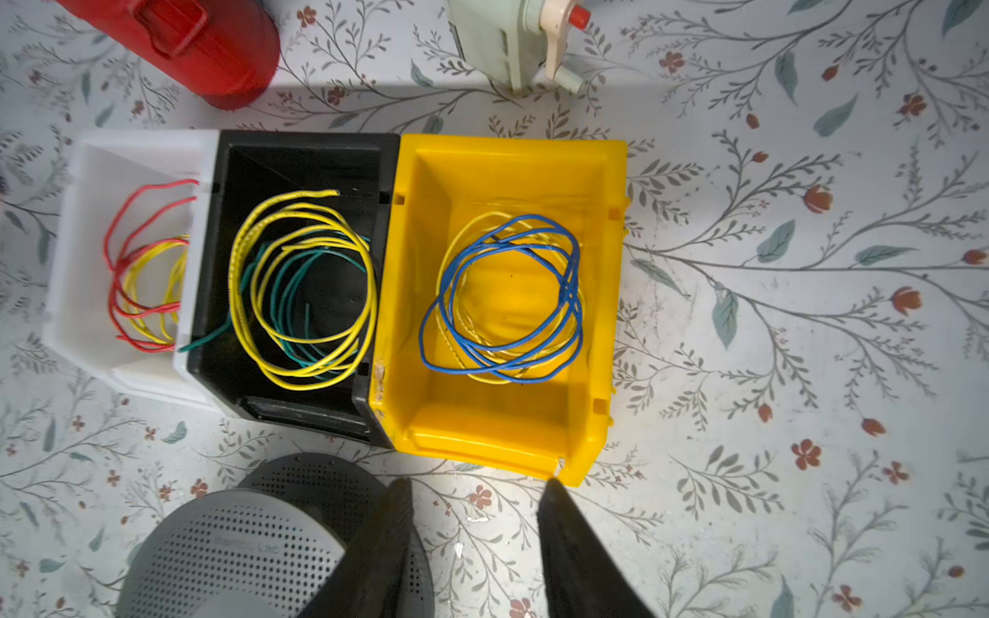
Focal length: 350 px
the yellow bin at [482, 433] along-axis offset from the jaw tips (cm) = 9.5
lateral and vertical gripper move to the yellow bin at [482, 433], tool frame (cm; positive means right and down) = (0.5, 7.7)
